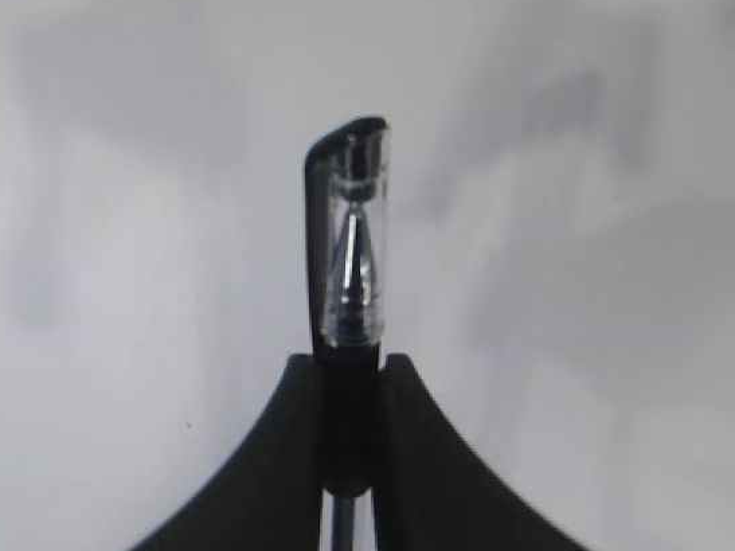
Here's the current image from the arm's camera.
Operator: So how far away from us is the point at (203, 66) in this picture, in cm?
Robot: 16.6 centimetres
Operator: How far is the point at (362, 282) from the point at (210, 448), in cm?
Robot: 11.1 centimetres
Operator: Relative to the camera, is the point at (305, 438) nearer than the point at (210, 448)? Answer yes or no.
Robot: Yes
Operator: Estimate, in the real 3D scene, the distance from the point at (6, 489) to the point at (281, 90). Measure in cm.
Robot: 14.3 centimetres
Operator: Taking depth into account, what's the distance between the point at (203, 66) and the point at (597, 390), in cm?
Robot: 14.0 centimetres
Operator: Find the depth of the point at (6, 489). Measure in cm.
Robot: 19.8 centimetres
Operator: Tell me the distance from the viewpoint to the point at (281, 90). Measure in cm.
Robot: 16.8 centimetres
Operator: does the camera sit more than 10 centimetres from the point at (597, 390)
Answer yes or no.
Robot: Yes
